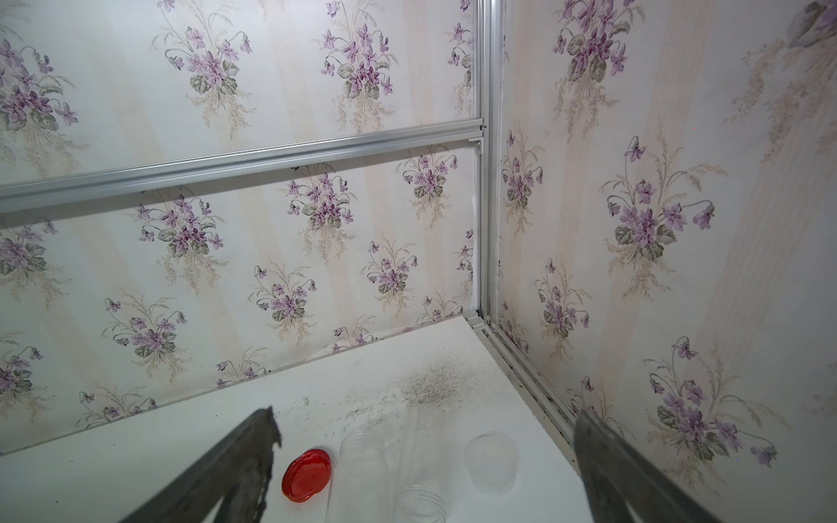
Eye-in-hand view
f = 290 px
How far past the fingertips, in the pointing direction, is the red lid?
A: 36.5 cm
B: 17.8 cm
B: 17.8 cm
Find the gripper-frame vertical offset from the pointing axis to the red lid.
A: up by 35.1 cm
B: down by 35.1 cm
B: down by 35.1 cm
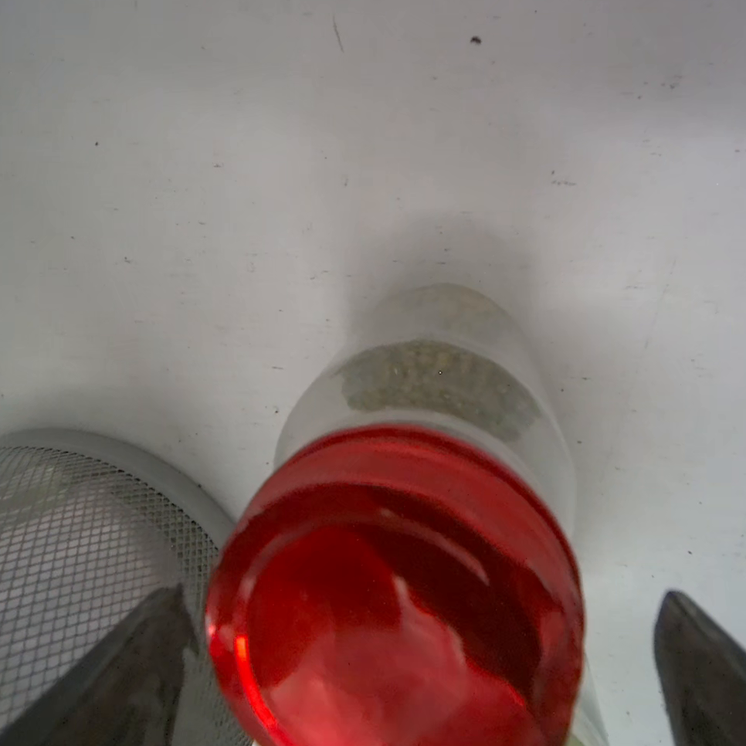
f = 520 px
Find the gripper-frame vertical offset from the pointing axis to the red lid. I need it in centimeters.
Up by 1.7 cm
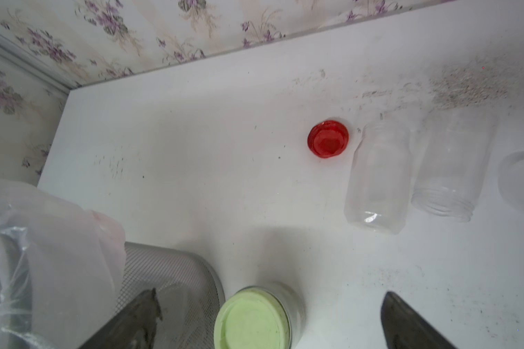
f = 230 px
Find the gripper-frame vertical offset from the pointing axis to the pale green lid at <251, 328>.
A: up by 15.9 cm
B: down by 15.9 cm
B: down by 15.9 cm
